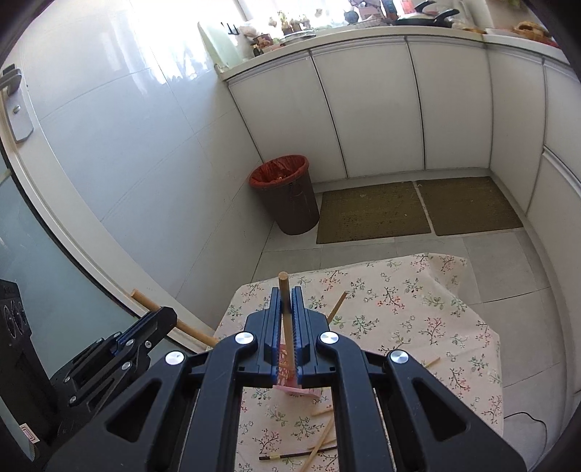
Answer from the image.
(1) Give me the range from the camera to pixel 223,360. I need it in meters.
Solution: 0.065 m
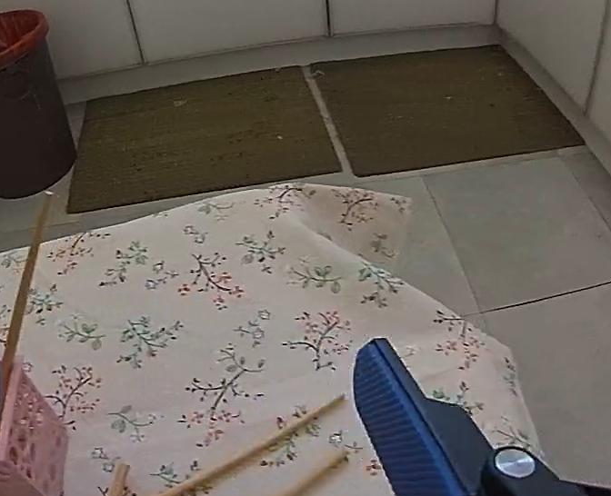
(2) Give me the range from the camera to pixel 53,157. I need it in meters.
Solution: 0.968 m
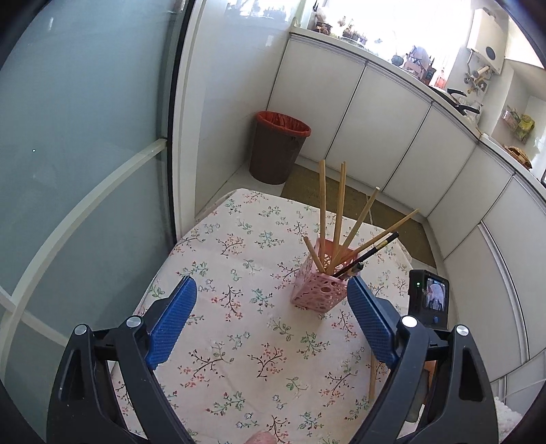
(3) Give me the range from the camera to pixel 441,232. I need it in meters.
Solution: 0.958 m
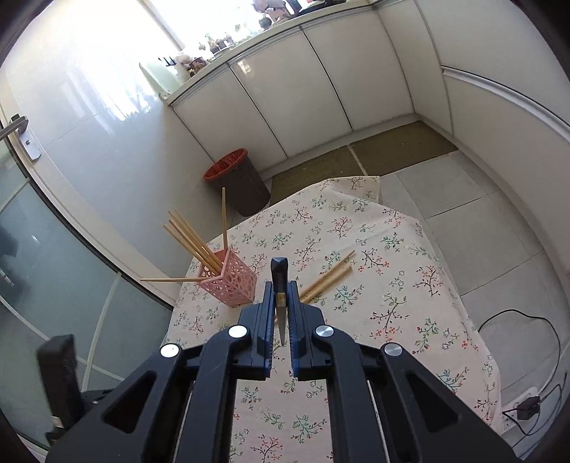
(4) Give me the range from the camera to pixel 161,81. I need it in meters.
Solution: 0.887 m
